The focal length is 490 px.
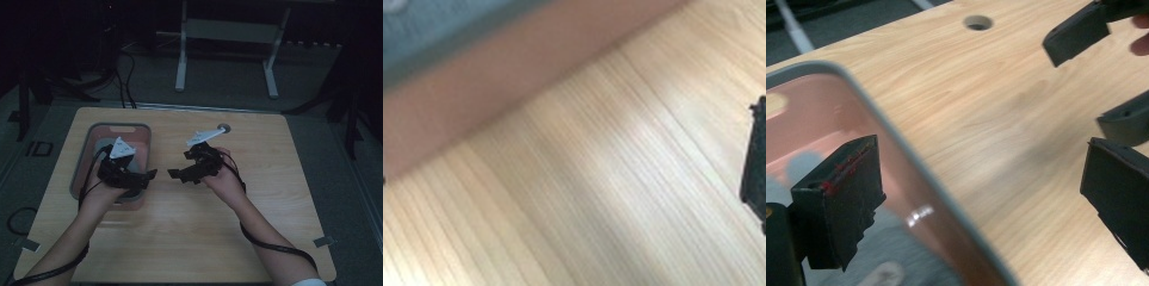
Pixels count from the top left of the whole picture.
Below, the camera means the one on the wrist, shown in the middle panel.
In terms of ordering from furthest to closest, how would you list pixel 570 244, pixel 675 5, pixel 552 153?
pixel 675 5
pixel 552 153
pixel 570 244

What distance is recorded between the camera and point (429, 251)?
22.6 cm

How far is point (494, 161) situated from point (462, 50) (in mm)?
77

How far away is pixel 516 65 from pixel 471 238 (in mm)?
84

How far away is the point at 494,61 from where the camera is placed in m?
0.21

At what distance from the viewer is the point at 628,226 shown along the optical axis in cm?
23.0

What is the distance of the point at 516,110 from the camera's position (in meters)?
0.26

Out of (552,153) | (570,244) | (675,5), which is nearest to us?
(570,244)

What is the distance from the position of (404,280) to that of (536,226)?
0.215 feet

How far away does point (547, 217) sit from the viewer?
23.2 cm

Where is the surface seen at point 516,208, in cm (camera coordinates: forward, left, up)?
(23.5, 2.8, -3.1)

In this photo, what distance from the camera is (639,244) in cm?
22.6

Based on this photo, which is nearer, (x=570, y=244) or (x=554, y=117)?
(x=570, y=244)

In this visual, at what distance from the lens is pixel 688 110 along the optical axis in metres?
0.26

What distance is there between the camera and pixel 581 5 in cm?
21.7

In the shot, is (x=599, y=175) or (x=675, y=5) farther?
(x=675, y=5)

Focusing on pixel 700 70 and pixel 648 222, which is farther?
pixel 700 70

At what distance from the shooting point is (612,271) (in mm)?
221

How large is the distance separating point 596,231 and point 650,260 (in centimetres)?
2.6

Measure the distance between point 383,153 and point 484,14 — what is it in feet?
0.27

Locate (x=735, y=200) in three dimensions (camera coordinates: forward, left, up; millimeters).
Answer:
(234, -72, -25)

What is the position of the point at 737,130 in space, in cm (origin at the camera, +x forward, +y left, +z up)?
(25.0, -7.9, 0.7)

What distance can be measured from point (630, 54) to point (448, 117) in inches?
4.28
